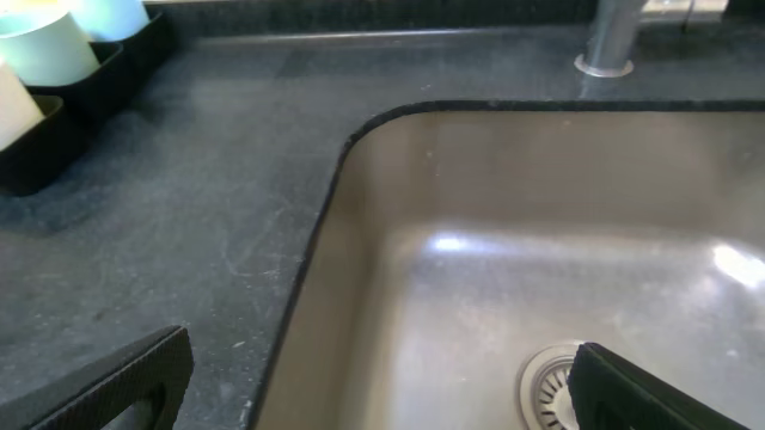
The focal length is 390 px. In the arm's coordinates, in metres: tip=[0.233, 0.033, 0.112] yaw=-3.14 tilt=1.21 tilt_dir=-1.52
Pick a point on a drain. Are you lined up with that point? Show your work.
Drain: at (545, 406)
Going straight down, the gripper lands: below the image
Gap right in the image ≈ 0.114 m
Gap up in the image ≈ 0.068 m
Image right, in the arm's axes = (cos(yaw), sin(yaw)) = (cos(-3.14), sin(-3.14)) = (-1.000, -0.002)
Image up, in the arm's axes = (-sin(yaw), cos(yaw)) = (0.002, -1.000)
Move = gap right × image right + gap up × image up = 0.114 × (-1.000, -0.002) + 0.068 × (0.002, -1.000) = (-0.114, -0.068) m
Goal = tip + move = (0.233, 0.033) + (-0.114, -0.068) = (0.119, -0.035) m
Distance to move = √((-0.114)² + (-0.068)²) = 0.133 m
Lined up (within 0.02 m)? 0.133 ≥ 0.02, so no
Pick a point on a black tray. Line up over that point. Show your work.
Black tray: at (43, 151)
Going straight down, the gripper lands: below the image
Gap right in the image ≈ -0.291 m
Gap up in the image ≈ 0.202 m
Image right, in the arm's axes = (cos(yaw), sin(yaw)) = (cos(-3.14), sin(-3.14)) = (-1.000, -0.002)
Image up, in the arm's axes = (-sin(yaw), cos(yaw)) = (0.002, -1.000)
Move = gap right × image right + gap up × image up = -0.291 × (-1.000, -0.002) + 0.202 × (0.002, -1.000) = (0.291, -0.201) m
Goal = tip + move = (0.233, 0.033) + (0.291, -0.201) = (0.524, -0.168) m
Distance to move = √(0.291² + (-0.201)²) = 0.354 m
Already lined up (within 0.02 m)? 0.354 ≥ 0.02, so no
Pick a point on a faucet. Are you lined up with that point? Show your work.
Faucet: at (617, 23)
Going straight down, the gripper lands: below the image
Gap right in the image ≈ 0.180 m
Gap up in the image ≈ 0.299 m
Image right, in the arm's axes = (cos(yaw), sin(yaw)) = (cos(-3.14), sin(-3.14)) = (-1.000, -0.002)
Image up, in the arm's axes = (-sin(yaw), cos(yaw)) = (0.002, -1.000)
Move = gap right × image right + gap up × image up = 0.180 × (-1.000, -0.002) + 0.299 × (0.002, -1.000) = (-0.179, -0.299) m
Goal = tip + move = (0.233, 0.033) + (-0.179, -0.299) = (0.054, -0.266) m
Distance to move = √((-0.179)² + (-0.299)²) = 0.348 m
Lined up (within 0.02 m)? 0.348 ≥ 0.02, so no
